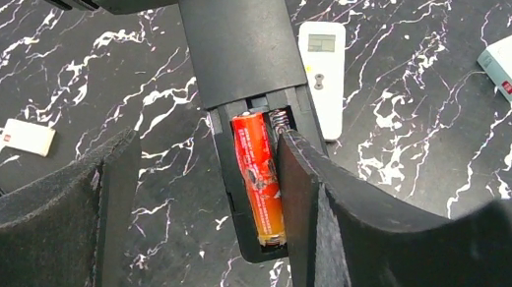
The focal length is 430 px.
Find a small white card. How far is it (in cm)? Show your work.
Pixel: (28, 136)
Opposite edges: (3, 131), (52, 143)
Size in the image = √((52 − 3)² + (143 − 131)²) = 50 px
True size ≈ 5.9 cm
Distance from the camera = focal length × true size / size in the image = 430 × 5.9 / 50 = 50.7 cm
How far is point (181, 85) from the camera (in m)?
0.488
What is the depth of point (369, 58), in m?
0.466
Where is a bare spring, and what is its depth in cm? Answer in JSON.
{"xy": [283, 117], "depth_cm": 14.2}
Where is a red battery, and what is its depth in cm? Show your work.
Pixel: (258, 178)
Opposite edges: (245, 113), (273, 246)
Size in the image = √((273 − 245)² + (246 − 113)²) = 136 px
True size ≈ 4.3 cm
Distance from the camera = focal length × true size / size in the image = 430 × 4.3 / 136 = 13.6 cm
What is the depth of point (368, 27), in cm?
48.1
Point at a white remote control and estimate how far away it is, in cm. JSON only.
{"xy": [321, 78], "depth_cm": 44.0}
